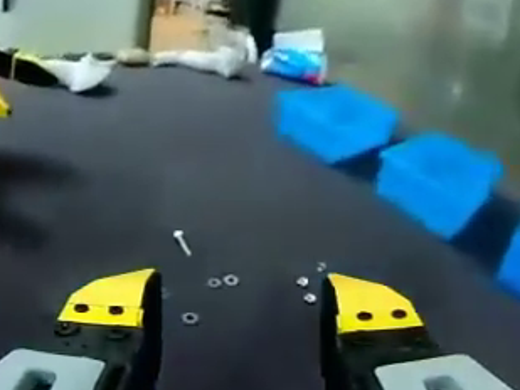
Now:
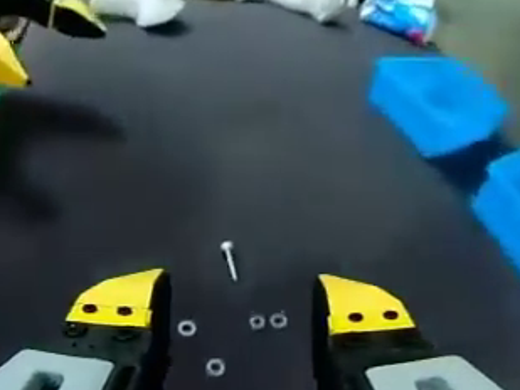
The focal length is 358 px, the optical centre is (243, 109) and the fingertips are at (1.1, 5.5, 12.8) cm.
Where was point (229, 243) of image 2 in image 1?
[180, 232]
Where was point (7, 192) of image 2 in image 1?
out of view
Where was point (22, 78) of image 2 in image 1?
[4, 108]
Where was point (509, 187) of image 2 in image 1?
[404, 166]
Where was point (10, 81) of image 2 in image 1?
out of view
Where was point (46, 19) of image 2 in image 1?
[8, 72]
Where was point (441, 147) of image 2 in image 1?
[344, 153]
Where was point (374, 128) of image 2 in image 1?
[284, 149]
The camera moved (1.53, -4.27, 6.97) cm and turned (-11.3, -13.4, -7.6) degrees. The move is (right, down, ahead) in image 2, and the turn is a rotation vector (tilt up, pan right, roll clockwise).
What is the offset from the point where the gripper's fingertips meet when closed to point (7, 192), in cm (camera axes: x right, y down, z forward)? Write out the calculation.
In image 1: out of view, so can't triangulate
Depth by eye ~ 21.0 cm
Right of the camera ~ -16.9 cm
Down from the camera ~ 6.0 cm
From the fingertips = (right, down, depth) - fingertips = (-16.9, 6.0, 21.0) - (1.1, 5.5, 12.8) = (-18.0, 0.5, 8.2) cm
Between the fingers? no
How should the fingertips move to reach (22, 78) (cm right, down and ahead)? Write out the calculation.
In image 1: (4, 108)
Lens distortion: too large to triangulate
Depth by eye ~ 19.4 cm
Right of the camera ~ -13.9 cm
Down from the camera ~ -2.0 cm
From the fingertips = (right, down, depth) - fingertips = (-13.9, -2.0, 19.4) - (1.1, 5.5, 12.8) = (-15.0, -7.5, 6.6) cm
Between the fingers? no
